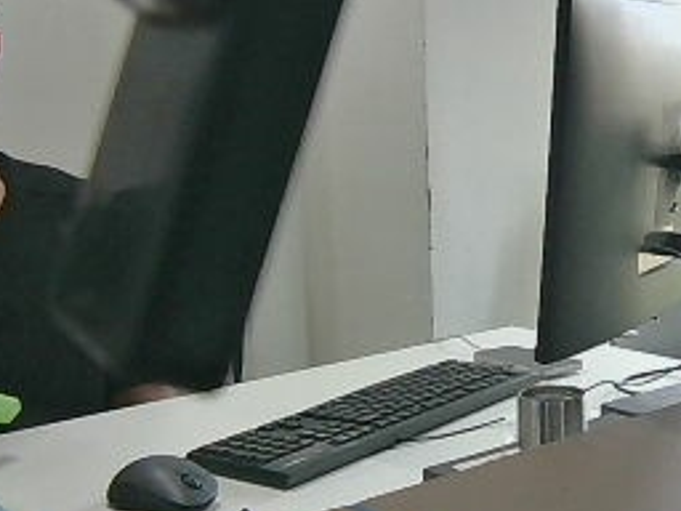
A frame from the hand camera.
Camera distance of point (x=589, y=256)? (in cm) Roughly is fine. Point (x=589, y=256) appears at a camera distance of 108 centimeters.
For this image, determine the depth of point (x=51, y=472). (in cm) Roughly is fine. The camera is separated from point (x=51, y=472) by 127 centimeters.
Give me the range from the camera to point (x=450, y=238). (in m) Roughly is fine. In camera coordinates, point (x=450, y=238) has a depth of 2.54 meters.
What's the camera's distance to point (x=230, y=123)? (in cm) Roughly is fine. The distance between the lens and point (x=230, y=123) is 10 centimeters.
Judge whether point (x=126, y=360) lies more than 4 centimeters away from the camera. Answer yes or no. Yes.
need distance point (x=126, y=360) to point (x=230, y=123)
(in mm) The estimated distance from point (x=230, y=123) to point (x=126, y=360) is 21 millimeters.
